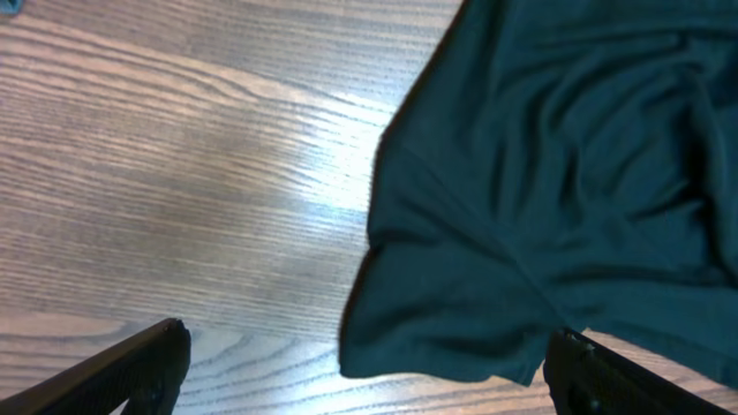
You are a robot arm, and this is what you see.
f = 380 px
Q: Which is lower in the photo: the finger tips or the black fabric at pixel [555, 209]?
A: the finger tips
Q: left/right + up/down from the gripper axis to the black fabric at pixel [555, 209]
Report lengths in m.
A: 0.136 meters right, then 0.049 meters down
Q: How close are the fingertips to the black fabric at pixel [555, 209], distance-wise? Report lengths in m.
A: 0.227 meters
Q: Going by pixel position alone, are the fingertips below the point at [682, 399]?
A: no
